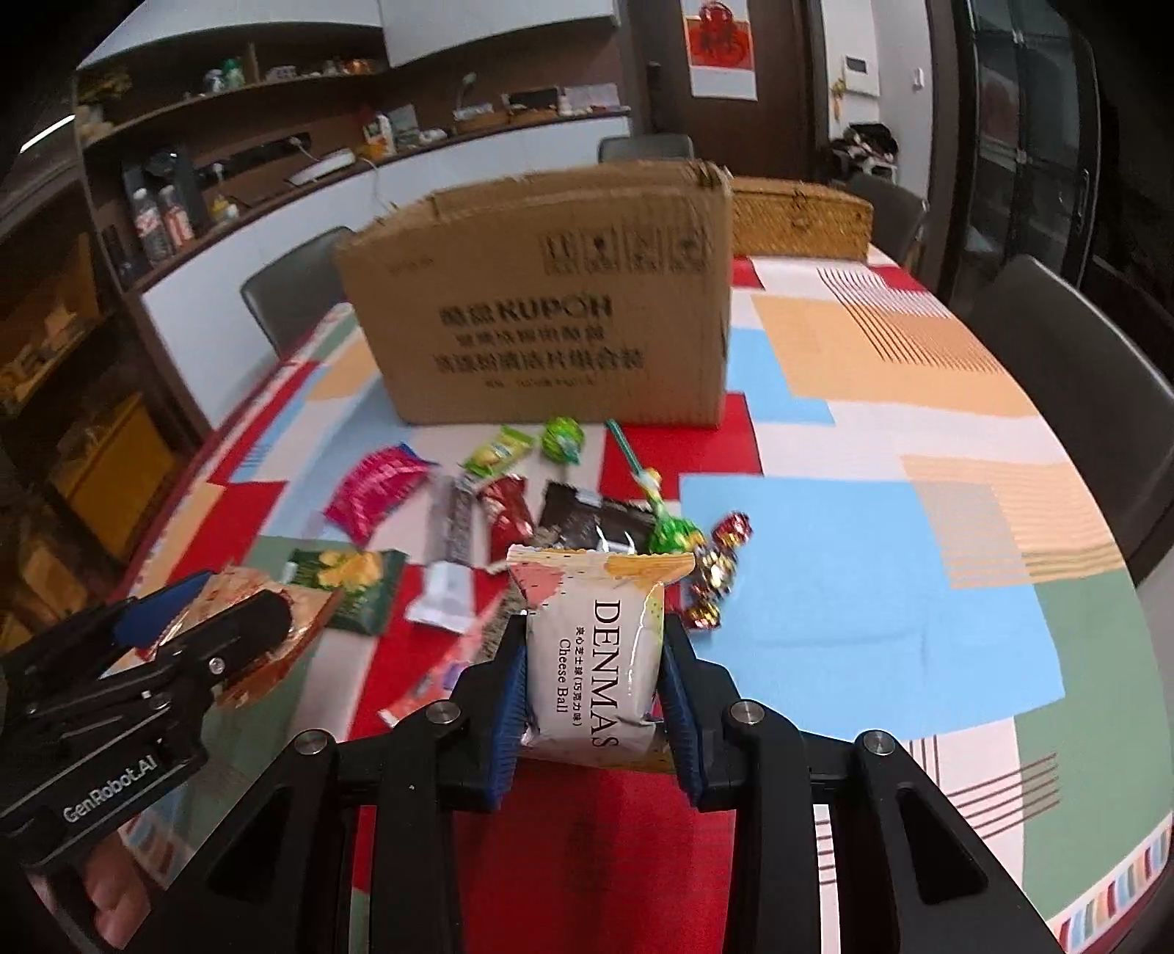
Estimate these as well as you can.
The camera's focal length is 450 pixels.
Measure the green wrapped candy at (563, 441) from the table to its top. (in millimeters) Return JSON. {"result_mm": 23}
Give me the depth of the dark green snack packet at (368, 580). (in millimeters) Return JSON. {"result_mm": 222}
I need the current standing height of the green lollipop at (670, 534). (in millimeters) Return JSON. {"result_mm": 36}
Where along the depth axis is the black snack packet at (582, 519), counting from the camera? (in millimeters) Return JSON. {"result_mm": 215}
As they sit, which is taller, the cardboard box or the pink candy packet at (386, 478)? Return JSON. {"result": "cardboard box"}
